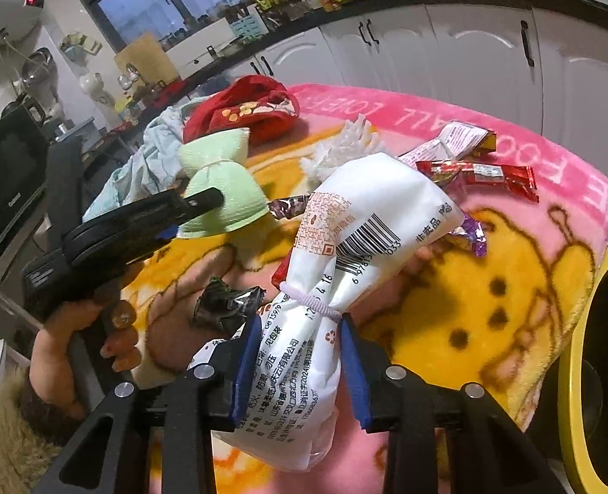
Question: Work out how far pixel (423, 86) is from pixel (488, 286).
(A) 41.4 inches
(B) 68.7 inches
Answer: A

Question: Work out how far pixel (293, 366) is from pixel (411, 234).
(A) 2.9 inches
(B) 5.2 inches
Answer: A

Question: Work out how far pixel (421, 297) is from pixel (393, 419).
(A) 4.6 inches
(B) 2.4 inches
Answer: A

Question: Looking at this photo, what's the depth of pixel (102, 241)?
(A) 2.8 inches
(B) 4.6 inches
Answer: B

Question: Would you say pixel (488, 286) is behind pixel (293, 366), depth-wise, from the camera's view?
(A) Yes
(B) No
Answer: A

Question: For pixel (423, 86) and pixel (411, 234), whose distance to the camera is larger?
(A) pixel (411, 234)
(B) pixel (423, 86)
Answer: B

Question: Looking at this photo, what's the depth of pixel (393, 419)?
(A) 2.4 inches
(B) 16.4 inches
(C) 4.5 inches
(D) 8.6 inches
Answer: A

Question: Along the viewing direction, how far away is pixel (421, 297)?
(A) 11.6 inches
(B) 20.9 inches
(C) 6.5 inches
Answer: C

